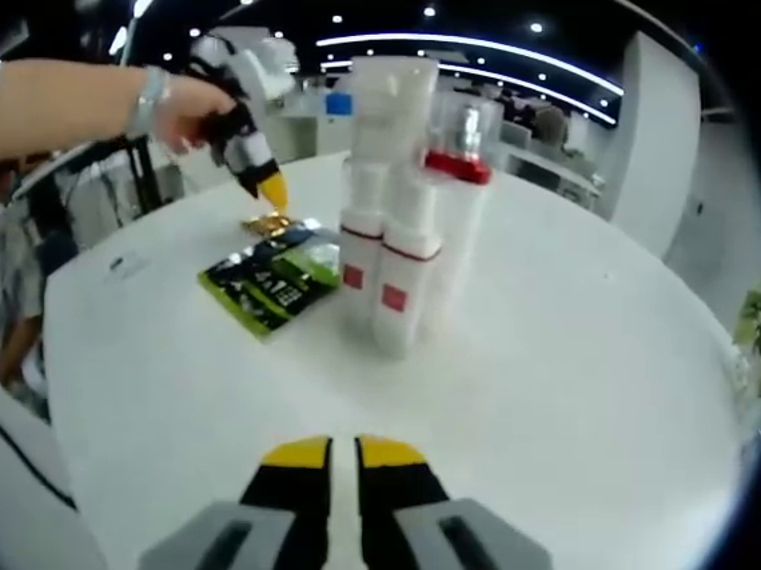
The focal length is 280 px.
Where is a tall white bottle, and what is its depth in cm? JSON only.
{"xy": [410, 240], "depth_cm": 13.2}
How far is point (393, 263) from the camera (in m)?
0.145
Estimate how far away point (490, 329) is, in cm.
22.0
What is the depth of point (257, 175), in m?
0.249
